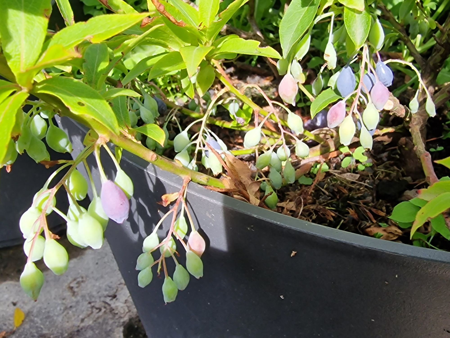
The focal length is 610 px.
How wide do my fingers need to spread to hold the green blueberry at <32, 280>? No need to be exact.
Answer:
10 millimeters
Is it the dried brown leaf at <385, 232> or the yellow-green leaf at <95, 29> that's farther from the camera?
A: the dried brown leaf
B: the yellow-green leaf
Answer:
A
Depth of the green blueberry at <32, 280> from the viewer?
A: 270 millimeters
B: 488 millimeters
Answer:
A
